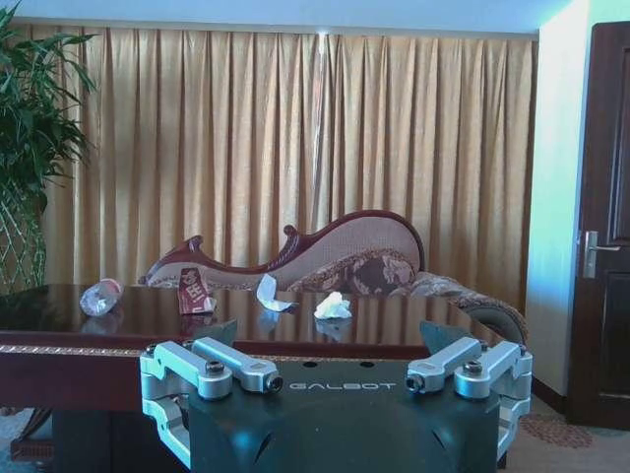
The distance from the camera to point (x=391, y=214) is 2.33 m.
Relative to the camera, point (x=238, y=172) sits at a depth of 2.82 m.
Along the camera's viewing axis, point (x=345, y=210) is 2.87 m out.
